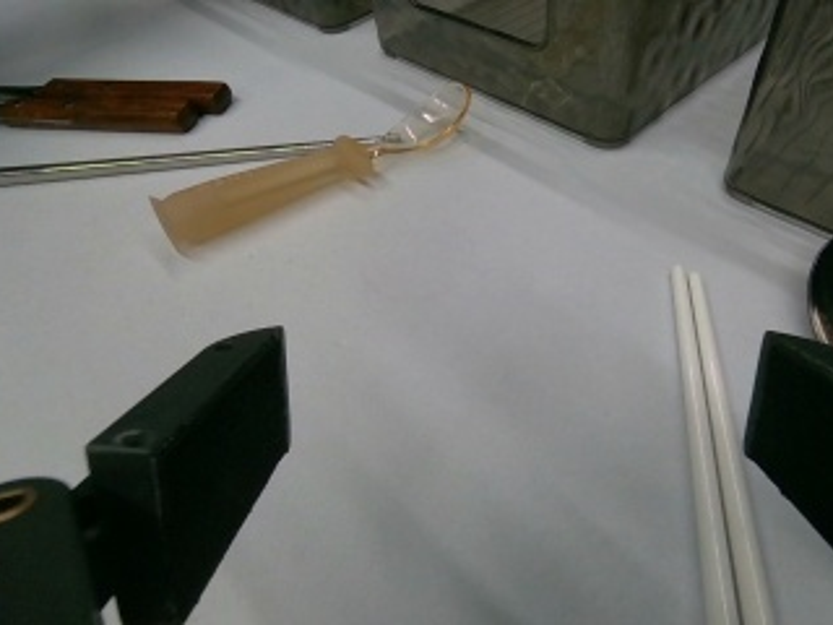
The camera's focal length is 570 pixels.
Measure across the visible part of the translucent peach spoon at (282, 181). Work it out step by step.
Real size ≈ 13.0 cm
Edge pixels: (166, 226), (467, 110)
Size in the image = √((467 − 166)² + (226 − 110)²) = 323 px
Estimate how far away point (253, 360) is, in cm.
7.6
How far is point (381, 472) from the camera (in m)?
0.143
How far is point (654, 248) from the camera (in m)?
0.188
